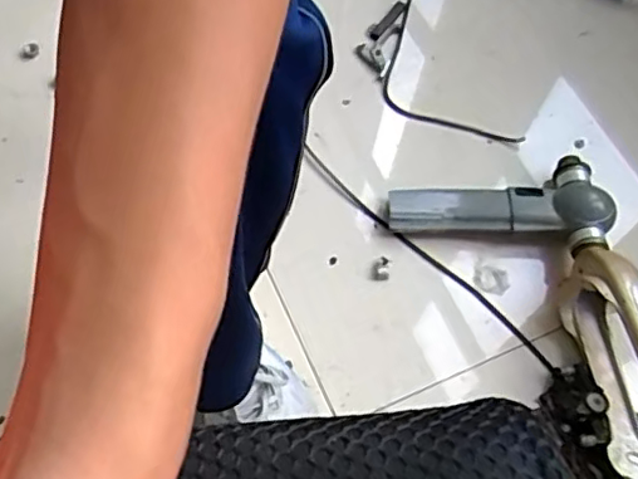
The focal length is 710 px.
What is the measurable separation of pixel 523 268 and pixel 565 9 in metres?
0.462

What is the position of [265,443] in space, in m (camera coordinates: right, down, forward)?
(-0.021, 0.080, 0.281)

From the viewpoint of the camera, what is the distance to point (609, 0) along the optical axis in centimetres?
102.5

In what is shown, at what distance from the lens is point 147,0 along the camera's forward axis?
196 millimetres

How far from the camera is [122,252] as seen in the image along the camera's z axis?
0.172 m

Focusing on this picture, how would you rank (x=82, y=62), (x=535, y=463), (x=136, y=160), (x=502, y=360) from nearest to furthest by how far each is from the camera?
(x=136, y=160) < (x=82, y=62) < (x=535, y=463) < (x=502, y=360)

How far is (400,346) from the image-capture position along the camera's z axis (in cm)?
78.8

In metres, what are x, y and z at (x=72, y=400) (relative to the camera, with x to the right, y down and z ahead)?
(-0.054, 0.035, 0.156)

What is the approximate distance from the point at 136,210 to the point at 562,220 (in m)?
0.704

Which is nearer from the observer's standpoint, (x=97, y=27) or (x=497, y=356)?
(x=97, y=27)

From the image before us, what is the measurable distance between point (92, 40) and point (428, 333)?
64.8 centimetres

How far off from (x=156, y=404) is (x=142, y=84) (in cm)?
8.5

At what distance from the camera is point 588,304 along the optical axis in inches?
31.59

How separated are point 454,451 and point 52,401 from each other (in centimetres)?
17.5

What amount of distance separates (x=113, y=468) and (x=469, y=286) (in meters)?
0.706

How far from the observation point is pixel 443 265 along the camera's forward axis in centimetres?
82.6

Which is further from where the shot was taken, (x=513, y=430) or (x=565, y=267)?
(x=565, y=267)

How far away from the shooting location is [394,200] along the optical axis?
0.846 metres

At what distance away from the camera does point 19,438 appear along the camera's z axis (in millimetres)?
161

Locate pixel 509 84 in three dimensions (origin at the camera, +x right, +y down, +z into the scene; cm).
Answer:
(30.0, -24.3, 112.1)

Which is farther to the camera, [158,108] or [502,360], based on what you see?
[502,360]

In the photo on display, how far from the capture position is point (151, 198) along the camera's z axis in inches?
7.00

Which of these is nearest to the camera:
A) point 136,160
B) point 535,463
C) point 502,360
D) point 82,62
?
point 136,160
